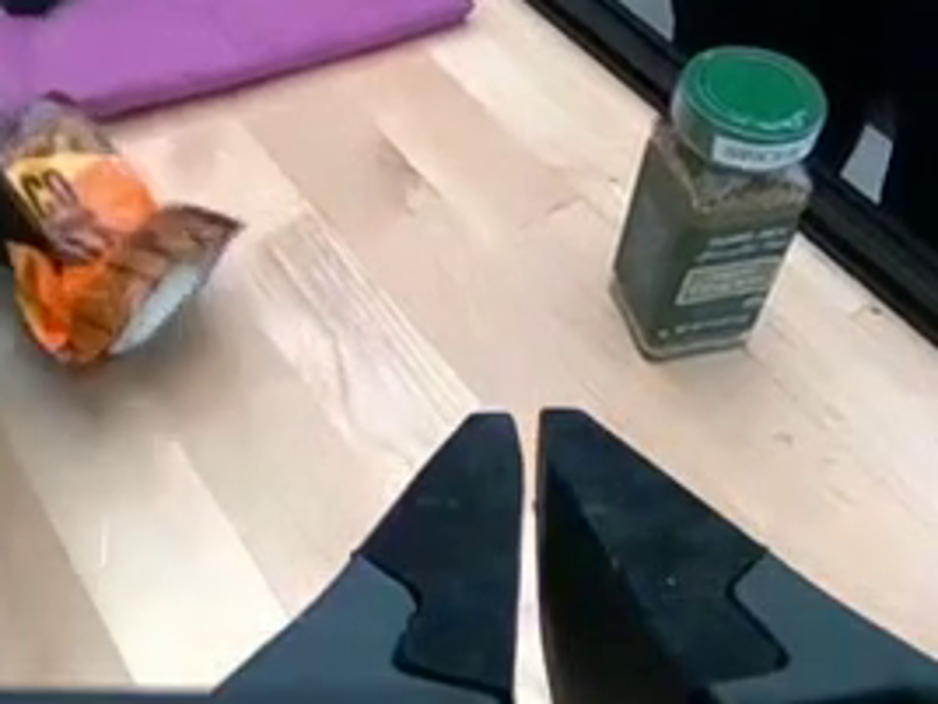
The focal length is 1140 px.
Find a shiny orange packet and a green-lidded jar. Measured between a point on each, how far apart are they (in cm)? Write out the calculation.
Shiny orange packet: pixel (113, 274), depth ≈ 36.1 cm
Green-lidded jar: pixel (722, 194), depth ≈ 34.9 cm
Offset in the image plane ≈ 19.2 cm
Depth offset = 36.1 - 34.9 = 1.2 cm
Total distance = √(offset in the image plane² + depth offset²) = √(19.2² + 1.2²) = 19.2 cm
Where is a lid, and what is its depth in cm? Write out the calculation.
Pixel: (743, 99)
Edge pixels: (673, 108), (824, 108)
Apparent span = 824 - 673 = 151 px
True span ≈ 4.4 cm
Depth = focal length × true span / apparent span = 1140 × 4.4 / 151 = 33.2 cm
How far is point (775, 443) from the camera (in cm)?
38.7
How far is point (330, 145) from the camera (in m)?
0.477
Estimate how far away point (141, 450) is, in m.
0.372
